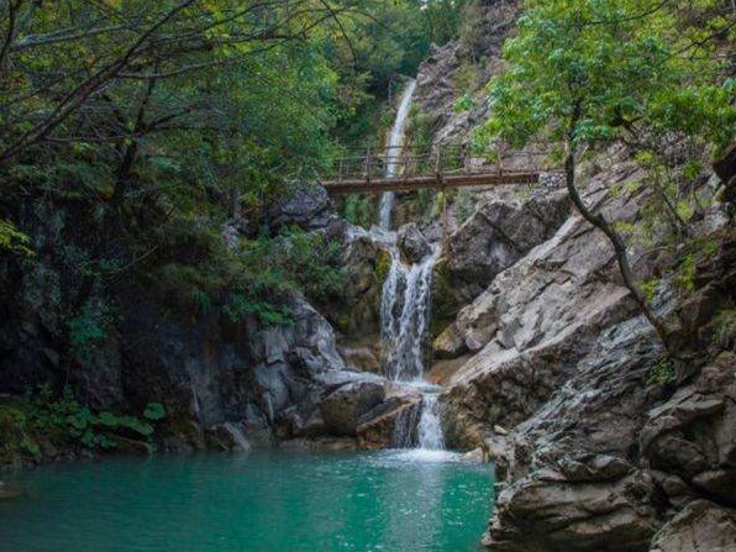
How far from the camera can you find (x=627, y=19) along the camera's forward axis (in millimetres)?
3492

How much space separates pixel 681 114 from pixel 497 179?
14.7 meters

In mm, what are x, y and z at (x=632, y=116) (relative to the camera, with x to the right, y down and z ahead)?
(3415, -2053, 9153)

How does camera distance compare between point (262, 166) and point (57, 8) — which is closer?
point (57, 8)

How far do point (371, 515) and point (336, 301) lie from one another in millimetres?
11795

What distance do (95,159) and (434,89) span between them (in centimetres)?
2324

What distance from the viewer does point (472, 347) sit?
60.4 feet

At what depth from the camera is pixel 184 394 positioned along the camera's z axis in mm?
16135

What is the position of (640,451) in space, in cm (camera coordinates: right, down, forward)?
(273, 175, 722)

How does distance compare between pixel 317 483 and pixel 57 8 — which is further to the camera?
pixel 317 483

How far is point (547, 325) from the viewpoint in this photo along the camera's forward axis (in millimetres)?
15910

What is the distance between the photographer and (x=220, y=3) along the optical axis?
13.7 ft

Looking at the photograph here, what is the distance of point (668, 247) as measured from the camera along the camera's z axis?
12907mm

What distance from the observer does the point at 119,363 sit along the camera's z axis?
1577cm

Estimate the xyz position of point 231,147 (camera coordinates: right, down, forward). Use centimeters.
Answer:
(-261, -247, 1404)

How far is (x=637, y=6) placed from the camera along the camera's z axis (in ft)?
22.2

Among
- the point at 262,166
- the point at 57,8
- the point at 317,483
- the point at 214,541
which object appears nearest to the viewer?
the point at 57,8

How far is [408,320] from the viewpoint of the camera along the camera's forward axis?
20606 millimetres

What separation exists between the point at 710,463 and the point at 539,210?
47.3ft

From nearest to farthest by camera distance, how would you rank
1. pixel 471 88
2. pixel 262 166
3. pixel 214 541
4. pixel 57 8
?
pixel 57 8, pixel 214 541, pixel 262 166, pixel 471 88

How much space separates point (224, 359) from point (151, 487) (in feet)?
19.0

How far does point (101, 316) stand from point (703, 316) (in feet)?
39.1

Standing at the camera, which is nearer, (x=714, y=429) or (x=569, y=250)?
(x=714, y=429)
